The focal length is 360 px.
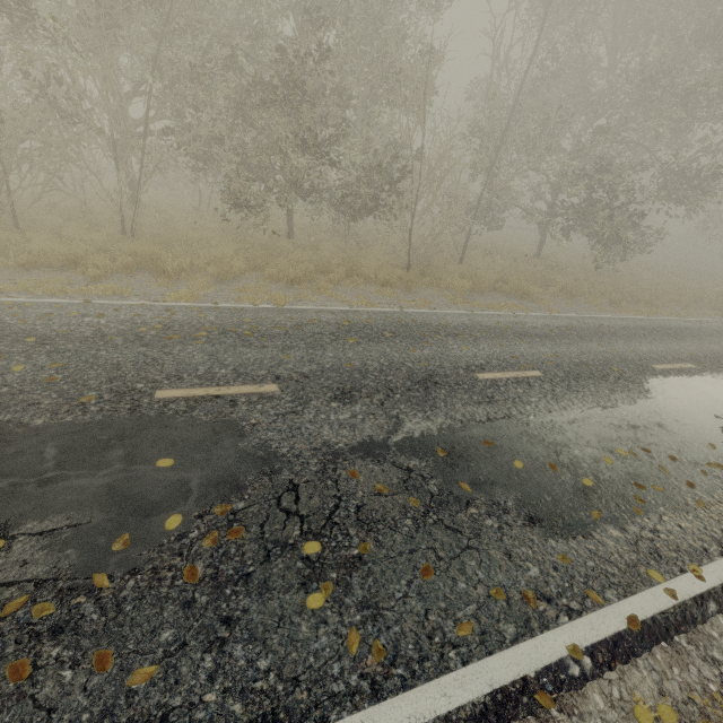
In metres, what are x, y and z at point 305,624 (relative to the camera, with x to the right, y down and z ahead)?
(-0.40, 1.88, 2.59)

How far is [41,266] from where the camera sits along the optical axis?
28.5 feet

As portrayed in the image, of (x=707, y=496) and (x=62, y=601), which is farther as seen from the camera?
(x=707, y=496)

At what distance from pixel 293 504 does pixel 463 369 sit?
4.16 meters

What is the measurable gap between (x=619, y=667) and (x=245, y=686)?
2790 mm

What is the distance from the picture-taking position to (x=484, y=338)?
8.24 m

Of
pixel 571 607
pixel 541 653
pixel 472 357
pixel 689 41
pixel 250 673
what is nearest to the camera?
pixel 250 673

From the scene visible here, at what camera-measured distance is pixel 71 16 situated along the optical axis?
8977mm

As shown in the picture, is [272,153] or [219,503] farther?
[272,153]

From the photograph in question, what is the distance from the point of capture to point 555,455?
474 centimetres

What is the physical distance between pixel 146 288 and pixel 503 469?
8409 millimetres

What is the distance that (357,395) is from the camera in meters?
5.20

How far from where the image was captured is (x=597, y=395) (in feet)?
21.2

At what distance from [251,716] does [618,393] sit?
7225 millimetres

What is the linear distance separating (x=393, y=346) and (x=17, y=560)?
5.66 metres

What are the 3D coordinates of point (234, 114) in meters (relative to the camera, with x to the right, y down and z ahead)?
(-4.24, -8.24, 12.06)

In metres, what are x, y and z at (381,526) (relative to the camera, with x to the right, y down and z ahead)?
(0.18, 1.54, 3.37)

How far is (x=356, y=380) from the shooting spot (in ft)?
18.4

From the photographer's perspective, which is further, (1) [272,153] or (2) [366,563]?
(1) [272,153]

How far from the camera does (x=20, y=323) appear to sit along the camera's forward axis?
5637mm

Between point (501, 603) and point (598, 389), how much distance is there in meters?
5.18

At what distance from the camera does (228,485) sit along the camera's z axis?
3.48 m

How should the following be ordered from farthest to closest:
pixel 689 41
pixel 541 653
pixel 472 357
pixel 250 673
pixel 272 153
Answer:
pixel 689 41 > pixel 272 153 > pixel 472 357 > pixel 541 653 > pixel 250 673
